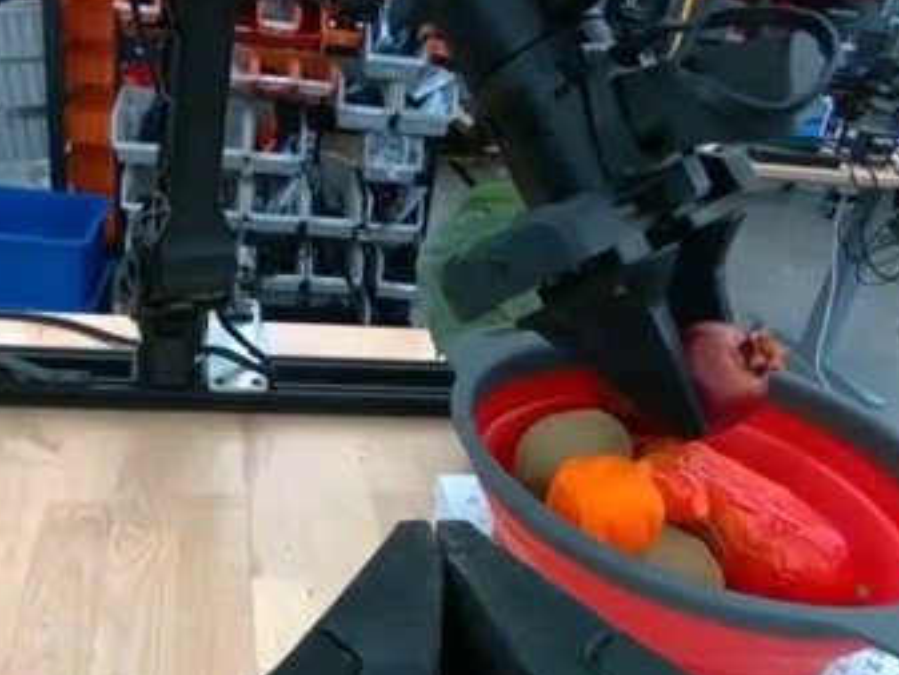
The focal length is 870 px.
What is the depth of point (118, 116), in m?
2.421
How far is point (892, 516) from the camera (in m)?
0.349
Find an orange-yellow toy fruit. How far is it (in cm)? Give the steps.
Pixel: (604, 497)
Endpoints: (559, 472), (662, 523)
Size in pixels = √((662 − 559)² + (523 − 472)²) = 115 px
True size ≈ 4.3 cm
Distance = focal length × true size ÷ size in pixels = 870 × 4.3 ÷ 115 = 32.5 cm
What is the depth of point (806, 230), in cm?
437.9
